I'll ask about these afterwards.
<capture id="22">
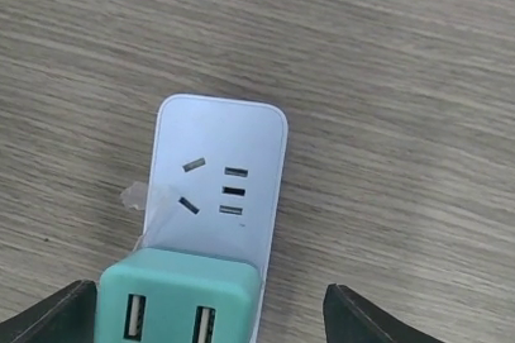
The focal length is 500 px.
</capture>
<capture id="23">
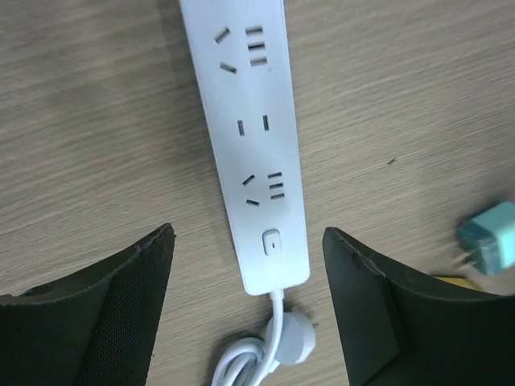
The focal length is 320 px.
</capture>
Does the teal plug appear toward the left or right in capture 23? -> right
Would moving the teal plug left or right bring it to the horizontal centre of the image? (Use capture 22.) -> right
